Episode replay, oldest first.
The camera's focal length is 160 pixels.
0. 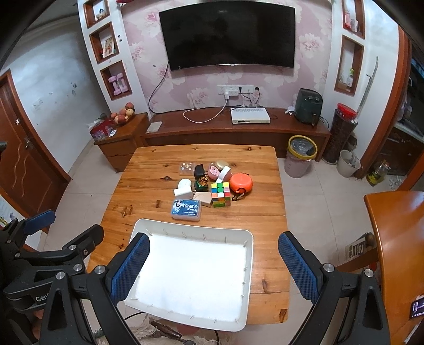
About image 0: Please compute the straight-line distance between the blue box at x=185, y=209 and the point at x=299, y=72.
1.510 m
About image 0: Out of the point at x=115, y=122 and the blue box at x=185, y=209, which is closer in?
the blue box at x=185, y=209
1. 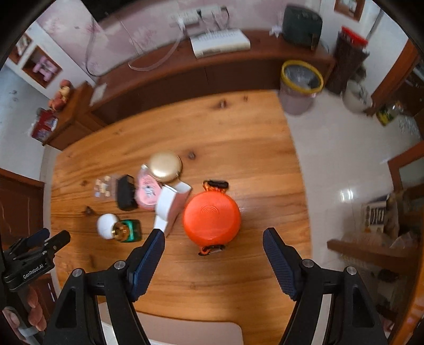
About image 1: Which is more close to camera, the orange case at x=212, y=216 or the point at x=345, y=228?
the orange case at x=212, y=216
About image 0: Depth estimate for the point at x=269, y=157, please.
0.622 m
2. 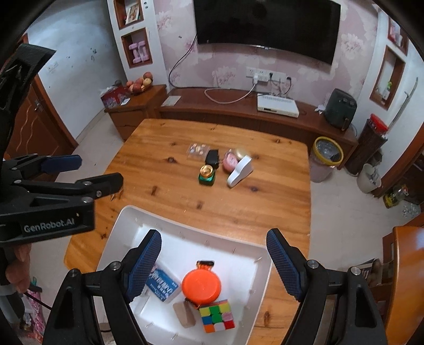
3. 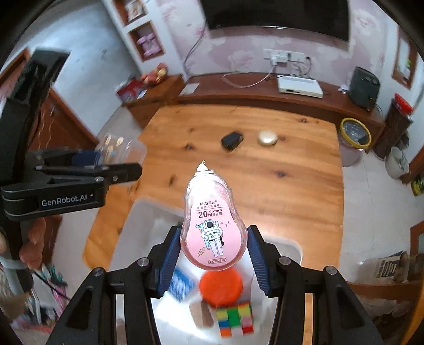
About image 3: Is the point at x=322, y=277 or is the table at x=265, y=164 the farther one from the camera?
the table at x=265, y=164
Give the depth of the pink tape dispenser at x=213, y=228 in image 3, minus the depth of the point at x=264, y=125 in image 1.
-0.154 m
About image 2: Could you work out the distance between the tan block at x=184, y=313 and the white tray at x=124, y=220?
0.227 m
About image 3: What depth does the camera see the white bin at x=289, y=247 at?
0.216 m
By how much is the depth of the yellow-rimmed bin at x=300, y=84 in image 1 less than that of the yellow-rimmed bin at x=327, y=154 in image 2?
0.290 m
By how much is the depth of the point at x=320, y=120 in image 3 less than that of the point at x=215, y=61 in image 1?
0.281 m
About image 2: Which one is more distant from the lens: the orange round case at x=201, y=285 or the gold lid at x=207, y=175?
the gold lid
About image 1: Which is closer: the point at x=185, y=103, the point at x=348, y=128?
the point at x=185, y=103
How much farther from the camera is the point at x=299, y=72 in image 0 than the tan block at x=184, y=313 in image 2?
0.826 m
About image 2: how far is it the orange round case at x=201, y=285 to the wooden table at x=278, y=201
0.269 m
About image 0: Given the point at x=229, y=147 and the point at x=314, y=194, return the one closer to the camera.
the point at x=229, y=147
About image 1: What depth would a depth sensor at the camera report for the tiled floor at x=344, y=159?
0.822 m
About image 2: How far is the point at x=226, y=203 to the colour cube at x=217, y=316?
0.257 m
